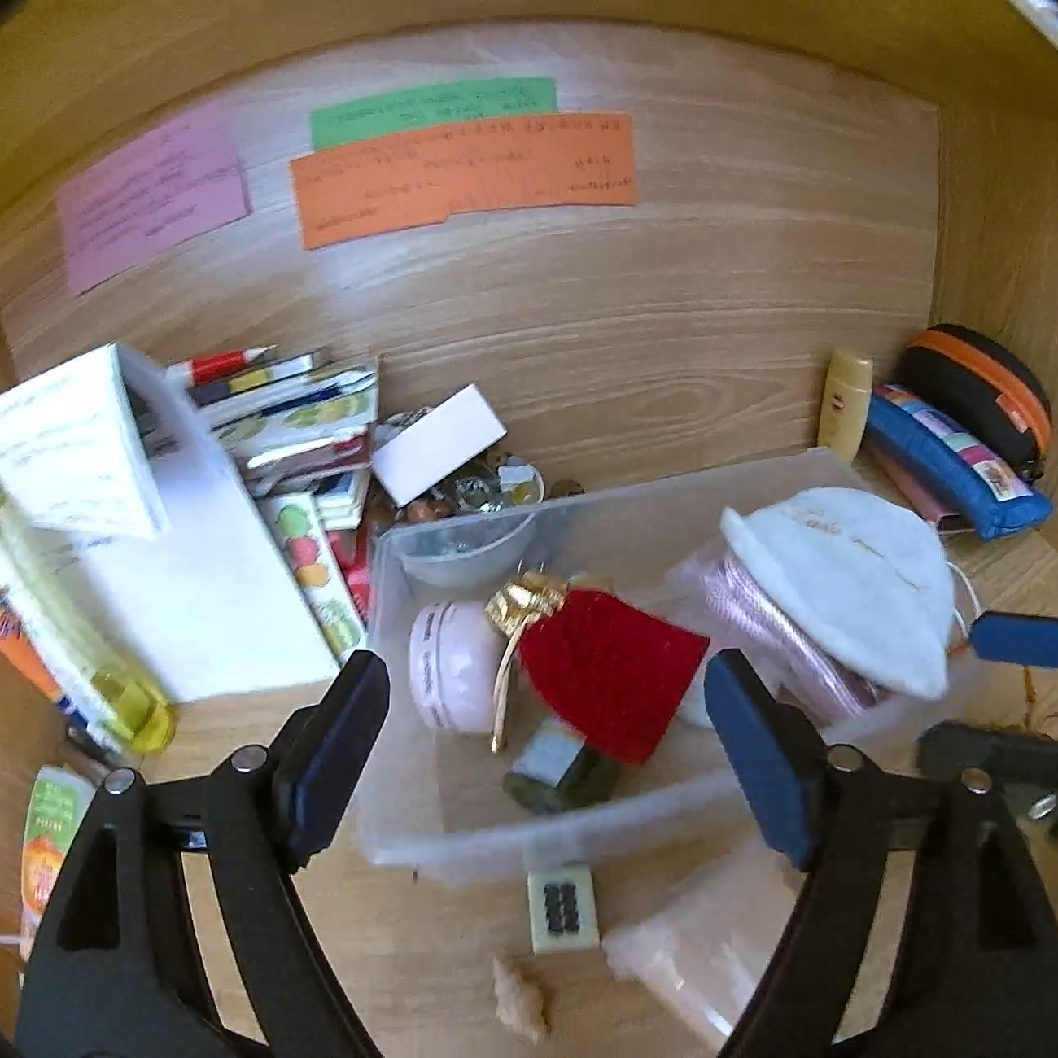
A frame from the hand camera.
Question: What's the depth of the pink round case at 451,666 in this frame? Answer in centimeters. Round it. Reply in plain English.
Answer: Relative to the camera, the pink round case at 451,666 sits at a depth of 19 cm.

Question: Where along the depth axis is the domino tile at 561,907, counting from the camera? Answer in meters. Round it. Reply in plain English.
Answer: The depth of the domino tile at 561,907 is 0.15 m.

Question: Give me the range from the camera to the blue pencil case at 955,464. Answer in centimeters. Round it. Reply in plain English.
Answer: The distance between the lens and the blue pencil case at 955,464 is 27 cm.

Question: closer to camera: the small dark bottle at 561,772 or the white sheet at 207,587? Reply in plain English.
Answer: Between the small dark bottle at 561,772 and the white sheet at 207,587, the lens is nearest to the small dark bottle.

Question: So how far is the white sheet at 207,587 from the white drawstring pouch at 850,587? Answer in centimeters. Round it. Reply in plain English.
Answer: The distance separating the white sheet at 207,587 and the white drawstring pouch at 850,587 is roughly 29 cm.

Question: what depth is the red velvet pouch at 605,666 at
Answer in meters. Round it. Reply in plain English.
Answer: The estimated depth of the red velvet pouch at 605,666 from the camera is 0.19 m.

